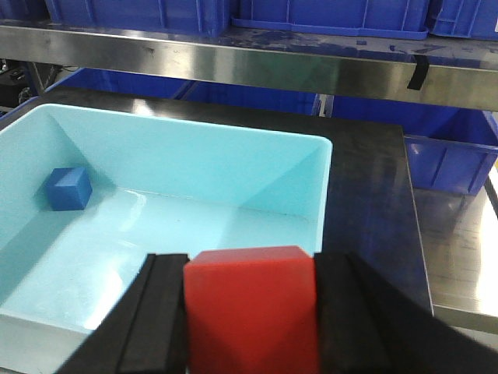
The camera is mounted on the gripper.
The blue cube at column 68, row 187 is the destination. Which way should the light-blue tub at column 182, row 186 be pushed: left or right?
Left.

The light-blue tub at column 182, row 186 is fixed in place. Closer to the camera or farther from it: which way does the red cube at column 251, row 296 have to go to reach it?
Farther.

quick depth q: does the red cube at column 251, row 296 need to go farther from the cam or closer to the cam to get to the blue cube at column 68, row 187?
Farther.

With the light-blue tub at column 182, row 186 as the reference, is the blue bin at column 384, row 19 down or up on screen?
Up.

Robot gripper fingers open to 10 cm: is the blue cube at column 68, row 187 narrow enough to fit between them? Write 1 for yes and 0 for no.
1

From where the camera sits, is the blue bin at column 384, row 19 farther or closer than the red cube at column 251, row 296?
Farther.

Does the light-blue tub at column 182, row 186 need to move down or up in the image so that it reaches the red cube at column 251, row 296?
Down.

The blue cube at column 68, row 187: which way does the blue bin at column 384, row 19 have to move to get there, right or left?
Left.

